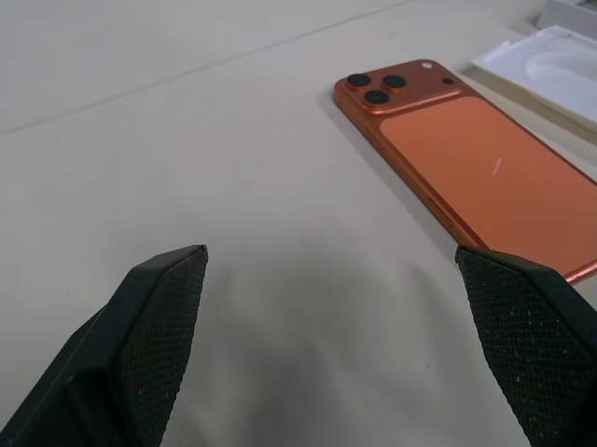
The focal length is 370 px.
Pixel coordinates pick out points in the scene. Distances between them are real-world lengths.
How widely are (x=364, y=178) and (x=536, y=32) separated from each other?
0.694ft

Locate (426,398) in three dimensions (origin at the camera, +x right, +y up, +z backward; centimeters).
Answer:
(3.8, -5.2, -11.0)

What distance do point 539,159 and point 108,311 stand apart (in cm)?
19.1

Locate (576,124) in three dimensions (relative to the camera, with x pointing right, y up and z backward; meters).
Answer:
(0.153, 0.056, -0.204)

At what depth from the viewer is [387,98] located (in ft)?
0.66

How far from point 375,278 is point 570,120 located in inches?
6.34

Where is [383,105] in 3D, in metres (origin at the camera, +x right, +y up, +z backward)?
(0.045, 0.064, -0.198)

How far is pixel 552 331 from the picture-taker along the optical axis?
64 millimetres

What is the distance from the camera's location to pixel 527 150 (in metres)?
0.18

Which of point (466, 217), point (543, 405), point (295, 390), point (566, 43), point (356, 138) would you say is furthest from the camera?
point (566, 43)

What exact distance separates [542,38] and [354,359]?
10.82 inches

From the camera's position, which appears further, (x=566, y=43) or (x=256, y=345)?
(x=566, y=43)

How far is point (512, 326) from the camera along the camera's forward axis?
76 mm

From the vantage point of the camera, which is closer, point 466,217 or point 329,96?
point 466,217

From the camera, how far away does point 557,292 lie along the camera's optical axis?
68mm

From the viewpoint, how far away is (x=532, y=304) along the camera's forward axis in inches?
2.74

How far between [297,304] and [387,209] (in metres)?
0.06

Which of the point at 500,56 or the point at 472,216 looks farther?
the point at 500,56

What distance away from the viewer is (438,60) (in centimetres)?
24.7

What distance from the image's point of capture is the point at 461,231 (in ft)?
0.48

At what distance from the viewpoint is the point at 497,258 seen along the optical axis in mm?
85

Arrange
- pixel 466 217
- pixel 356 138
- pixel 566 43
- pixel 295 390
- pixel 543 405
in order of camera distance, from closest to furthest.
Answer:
pixel 543 405 → pixel 295 390 → pixel 466 217 → pixel 356 138 → pixel 566 43

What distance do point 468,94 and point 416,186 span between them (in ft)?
0.27
